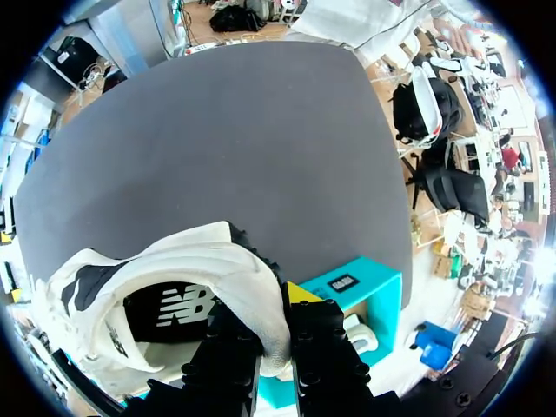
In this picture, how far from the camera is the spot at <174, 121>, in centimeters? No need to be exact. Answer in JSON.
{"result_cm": 32}

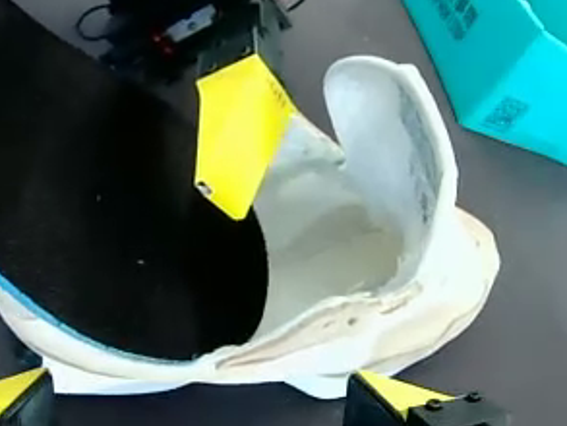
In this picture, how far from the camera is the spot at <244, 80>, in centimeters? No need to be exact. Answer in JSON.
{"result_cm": 12}

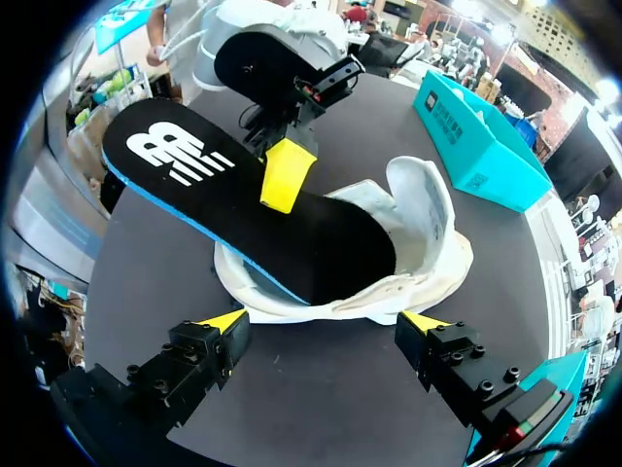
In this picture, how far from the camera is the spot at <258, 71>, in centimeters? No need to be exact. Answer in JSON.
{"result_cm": 12}

